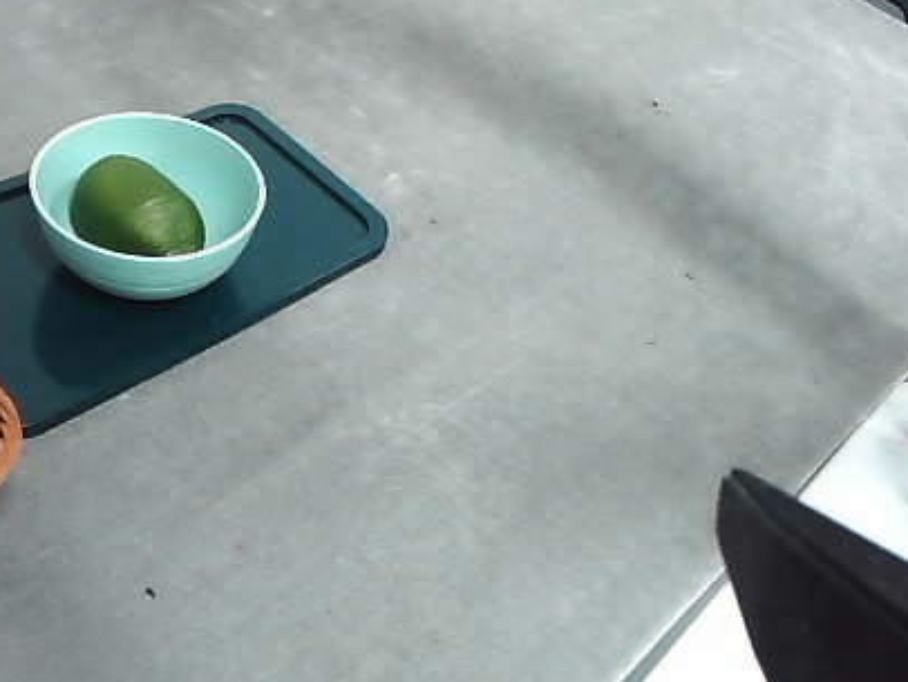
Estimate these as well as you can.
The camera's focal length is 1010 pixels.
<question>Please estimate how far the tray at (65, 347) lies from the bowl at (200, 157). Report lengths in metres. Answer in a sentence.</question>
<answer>The actual distance between the tray at (65, 347) and the bowl at (200, 157) is close to 0.136 metres.</answer>
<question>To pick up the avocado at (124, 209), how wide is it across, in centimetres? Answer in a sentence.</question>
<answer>The real-world width of the avocado at (124, 209) is close to 7.1 centimetres.</answer>
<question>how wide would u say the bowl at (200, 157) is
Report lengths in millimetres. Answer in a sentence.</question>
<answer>For the bowl at (200, 157), the width is 120 millimetres.</answer>
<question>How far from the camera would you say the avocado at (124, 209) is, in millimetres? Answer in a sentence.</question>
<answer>The distance between the lens and the avocado at (124, 209) is 533 millimetres.</answer>
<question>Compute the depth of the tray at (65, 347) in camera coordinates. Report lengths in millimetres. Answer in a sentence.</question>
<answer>Along the camera's viewing axis, the tray at (65, 347) is 519 millimetres out.</answer>
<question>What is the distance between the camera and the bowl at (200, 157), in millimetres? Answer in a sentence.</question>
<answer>In camera coordinates, the bowl at (200, 157) has a depth of 583 millimetres.</answer>
